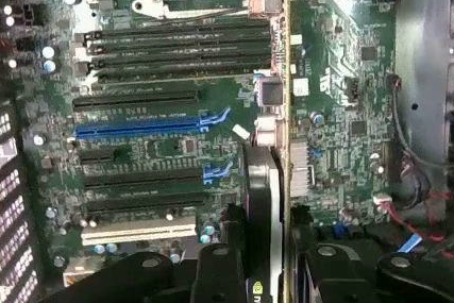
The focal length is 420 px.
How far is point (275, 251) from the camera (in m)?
0.136
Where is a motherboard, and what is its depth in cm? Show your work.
Pixel: (195, 11)
Opposite edges: (3, 60), (393, 60)
Apparent size = 393 - 3 = 390 px
Real size ≈ 28.8 cm
Depth = focal length * real size / apparent size = 420 * 28.8 / 390 = 31.0 cm
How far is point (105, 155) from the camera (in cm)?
31.4
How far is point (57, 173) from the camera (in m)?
0.316
